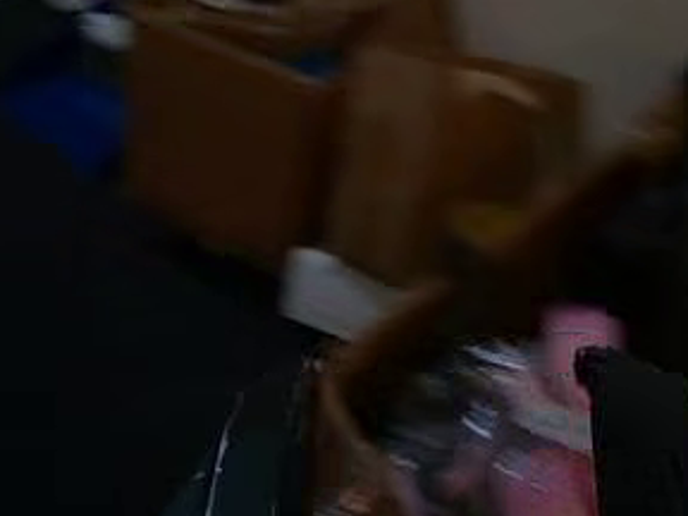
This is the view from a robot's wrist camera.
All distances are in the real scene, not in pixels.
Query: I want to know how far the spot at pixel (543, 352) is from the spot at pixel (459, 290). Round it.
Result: Somewhere around 4 inches.
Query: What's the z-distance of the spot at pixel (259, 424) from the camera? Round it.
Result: The camera is 4 inches from the spot at pixel (259, 424).
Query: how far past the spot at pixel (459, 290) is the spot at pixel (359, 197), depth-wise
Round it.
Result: The gap is 11 inches.
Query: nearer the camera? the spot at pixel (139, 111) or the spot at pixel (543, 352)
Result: I'd say the spot at pixel (543, 352).
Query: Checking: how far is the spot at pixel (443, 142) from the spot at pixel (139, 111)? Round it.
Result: About 16 inches apart.
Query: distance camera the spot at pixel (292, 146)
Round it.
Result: Roughly 39 inches from the viewpoint.
